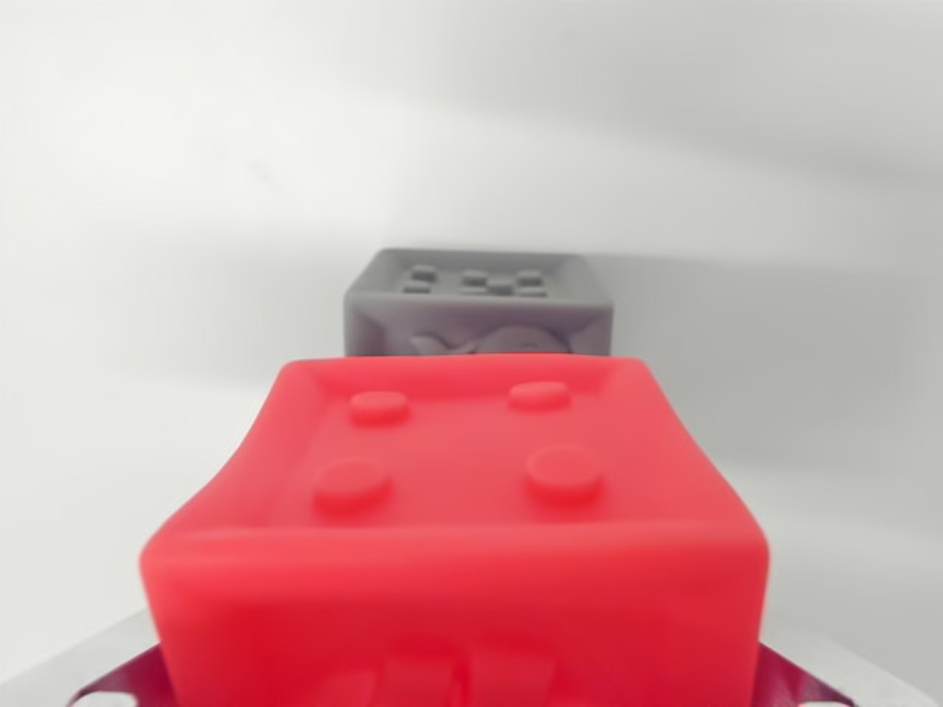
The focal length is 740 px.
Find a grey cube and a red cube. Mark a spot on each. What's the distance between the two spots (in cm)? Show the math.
Grey cube: pixel (417, 302), depth ≈ 15.0 cm
Red cube: pixel (374, 566), depth ≈ 6.7 cm
Difference in the image plane ≈ 3.0 cm
Depth difference = 15.0 − 6.7 = 8.3 cm
Distance = √(difference in the image plane² + depth difference²) = √(3.0² + 8.3²) = 8.8 cm
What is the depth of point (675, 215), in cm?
19.5
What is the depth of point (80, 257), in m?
0.201
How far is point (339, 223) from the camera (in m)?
0.197
